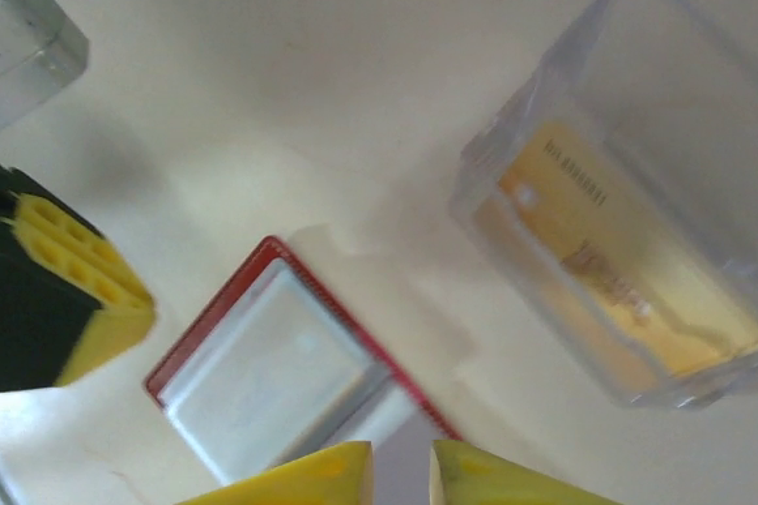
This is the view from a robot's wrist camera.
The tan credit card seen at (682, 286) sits 17.5 centimetres from the camera.
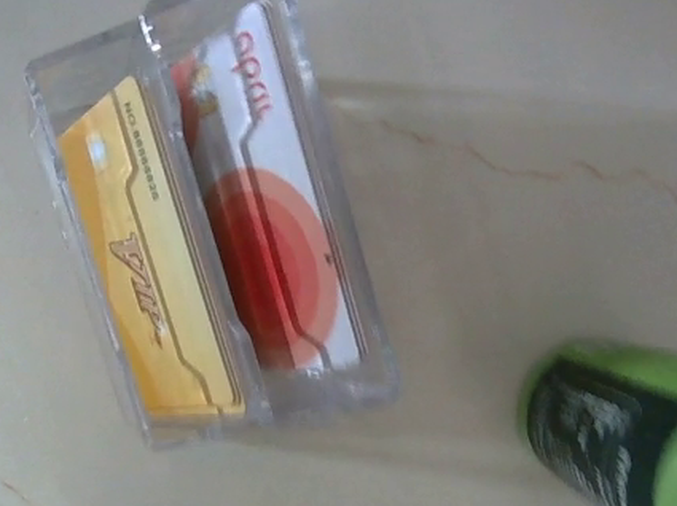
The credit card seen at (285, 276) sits 15.4 centimetres from the camera.
